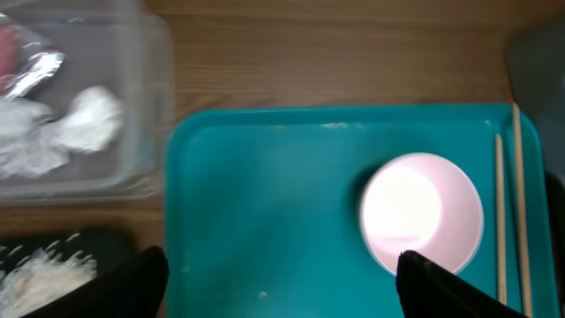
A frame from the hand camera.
I need to move sideways to line up with the teal tray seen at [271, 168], and the move is 1.3 centimetres to the left.
The sideways correction needed to align the end effector with the bowl seen at [420, 213] is 15.2 centimetres to the right.
Measured along the approach axis, the fingertips are short of the bowl seen at [420, 213] by 18.9 centimetres.
The teal tray lies ahead of the gripper tips, along the gripper axis, by 20.1 centimetres.
